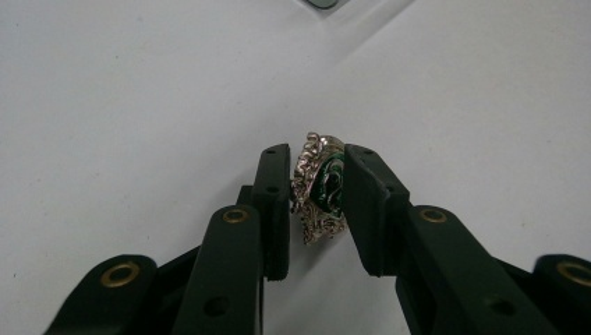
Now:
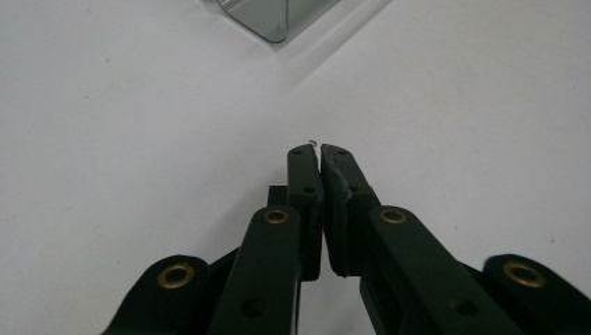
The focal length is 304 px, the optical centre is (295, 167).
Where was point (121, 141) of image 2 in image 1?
[154, 106]
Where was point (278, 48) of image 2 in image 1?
[325, 14]
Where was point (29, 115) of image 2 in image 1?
[57, 72]
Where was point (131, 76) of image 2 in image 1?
[165, 36]
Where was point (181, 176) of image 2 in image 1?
[218, 148]
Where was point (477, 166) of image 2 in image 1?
[549, 158]
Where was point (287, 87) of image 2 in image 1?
[335, 57]
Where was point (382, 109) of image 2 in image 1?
[441, 88]
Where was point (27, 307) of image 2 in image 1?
[52, 277]
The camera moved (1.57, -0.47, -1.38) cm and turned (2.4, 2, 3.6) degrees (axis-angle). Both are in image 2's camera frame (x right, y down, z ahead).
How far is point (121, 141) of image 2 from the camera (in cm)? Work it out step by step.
In image 1: (154, 106)
Lens distortion: small
Without the rotation = (154, 106) rotated by (-2.4, -2, -3.6) degrees = (139, 128)
Disparity in x = 139 - 121 = 18 px
Pixels from centre = 139 - 295 = -156 px
Depth = (focal length * move right - pixels from centre * move ahead) / disparity = (304 * 1.57 - (-156) * (-1.38)) / 18 = (477.28 - 215.28) / 18 = 262 / 18 = 14.6 cm
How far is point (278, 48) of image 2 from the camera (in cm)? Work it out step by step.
In image 1: (325, 14)
Lens distortion: small
Without the rotation = (325, 14) rotated by (-2.4, -2, -3.6) degrees = (305, 29)
Disparity in x = 305 - 278 = 27 px
Pixels from centre = 305 - 295 = 10 px
Depth = (focal length * move right - pixels from centre * move ahead) / disparity = (304 * 1.57 - 10 * (-1.38)) / 27 = (477.28 - (-13.8)) / 27 = 491.08 / 27 = 18.2 cm
